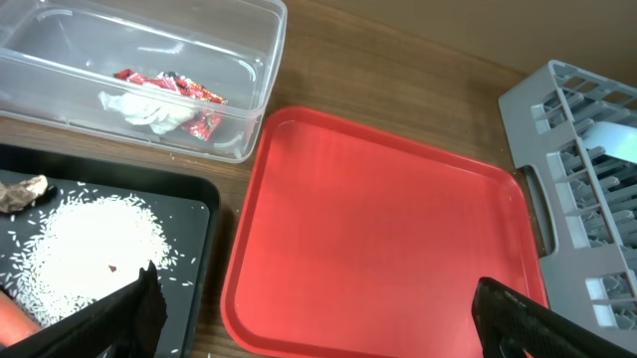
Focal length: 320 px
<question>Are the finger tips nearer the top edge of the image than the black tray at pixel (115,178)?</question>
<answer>no</answer>
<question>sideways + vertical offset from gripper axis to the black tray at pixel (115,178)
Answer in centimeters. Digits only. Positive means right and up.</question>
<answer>-20.6, -6.9</answer>
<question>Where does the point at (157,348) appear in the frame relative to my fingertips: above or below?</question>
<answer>below</answer>
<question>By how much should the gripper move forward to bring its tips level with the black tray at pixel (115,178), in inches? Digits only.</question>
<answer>8.7</answer>
